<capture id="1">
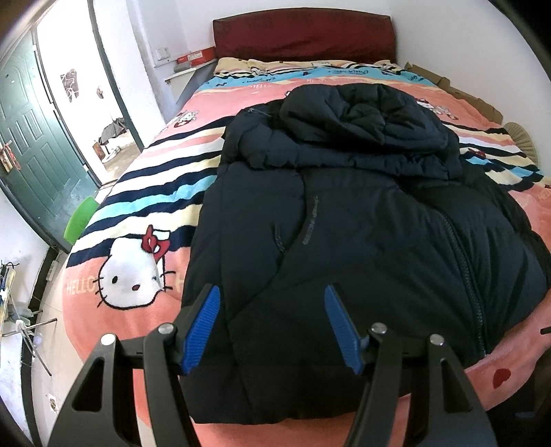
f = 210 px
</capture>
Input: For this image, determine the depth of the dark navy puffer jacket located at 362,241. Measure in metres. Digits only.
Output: 0.174
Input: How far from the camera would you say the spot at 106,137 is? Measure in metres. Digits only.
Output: 1.719
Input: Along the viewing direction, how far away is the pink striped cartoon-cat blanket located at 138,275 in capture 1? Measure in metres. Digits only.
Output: 0.249
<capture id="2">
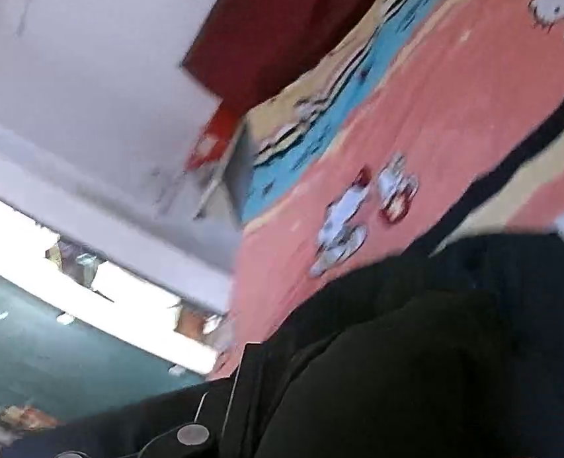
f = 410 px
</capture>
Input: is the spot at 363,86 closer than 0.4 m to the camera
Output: no
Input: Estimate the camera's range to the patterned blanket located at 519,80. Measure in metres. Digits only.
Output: 0.444
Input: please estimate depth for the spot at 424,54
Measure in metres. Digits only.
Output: 0.755
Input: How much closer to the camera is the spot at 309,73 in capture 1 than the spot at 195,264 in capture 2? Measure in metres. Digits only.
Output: 0.614
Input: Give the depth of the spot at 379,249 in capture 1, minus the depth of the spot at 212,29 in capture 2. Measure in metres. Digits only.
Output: -1.370
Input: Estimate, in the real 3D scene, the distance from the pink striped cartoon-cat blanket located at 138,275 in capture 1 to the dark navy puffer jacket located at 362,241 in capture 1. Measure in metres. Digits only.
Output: 0.282
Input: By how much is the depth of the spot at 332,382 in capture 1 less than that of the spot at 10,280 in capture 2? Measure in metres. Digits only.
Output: 1.881
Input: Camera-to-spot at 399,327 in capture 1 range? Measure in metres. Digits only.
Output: 0.116
